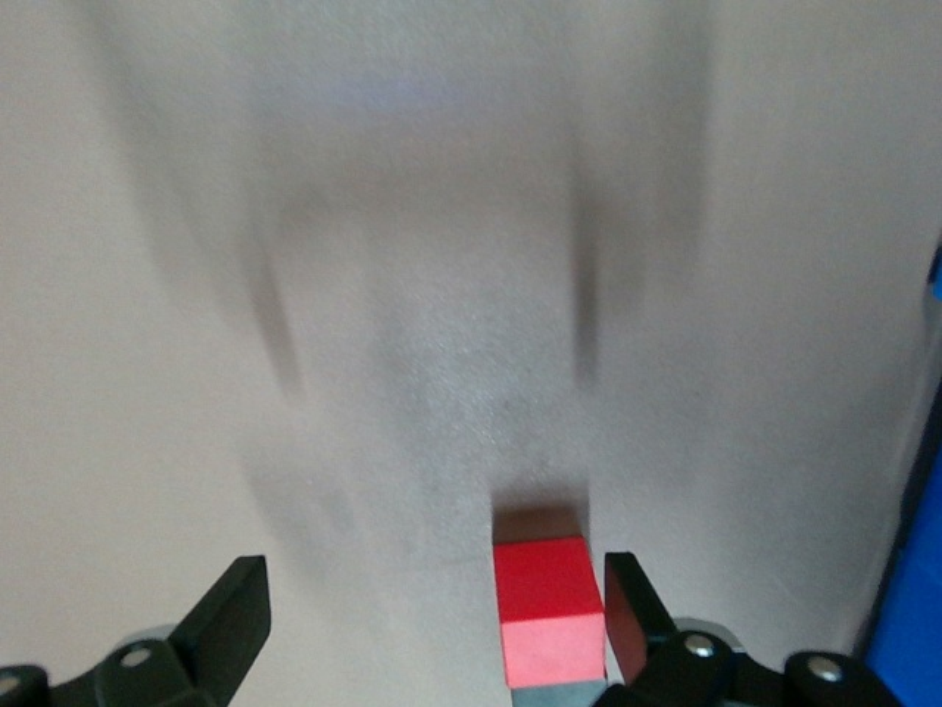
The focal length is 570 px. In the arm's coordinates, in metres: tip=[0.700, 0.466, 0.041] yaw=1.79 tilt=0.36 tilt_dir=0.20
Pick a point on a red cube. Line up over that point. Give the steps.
Red cube: pixel (549, 629)
Spot straight below the gripper: (442, 474)
Error right in the picture ≈ 0.034 m
Error up in the picture ≈ -0.035 m
Picture right, in the arm's axes = (cos(yaw), sin(yaw)) = (cos(1.79), sin(1.79)) = (-0.217, 0.976)
Picture up, in the arm's axes = (-sin(yaw), cos(yaw)) = (-0.976, -0.217)
Move = error right * picture right + error up * picture up = 0.034 * (-0.217, 0.976) + (-0.035) * (-0.976, -0.217) = (0.027, 0.041) m
New position = tip + move = (0.700, 0.466) + (0.027, 0.041) = (0.727, 0.507) m
Length of the move = sqrt(0.027^2 + 0.041^2) = 0.049 m
Already lined up (within 0.02 m)? 0.049 >= 0.02, so no
